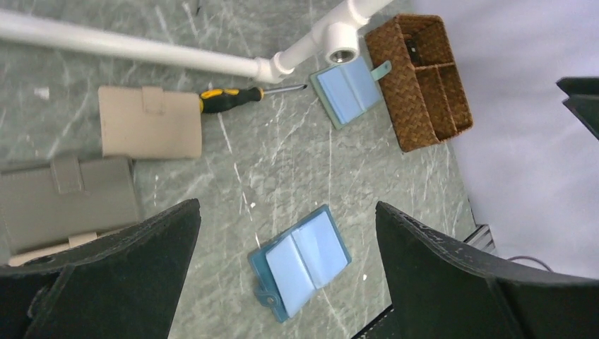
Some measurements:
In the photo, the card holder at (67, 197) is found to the left of the gripper.
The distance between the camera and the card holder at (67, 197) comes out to 11.2 in.
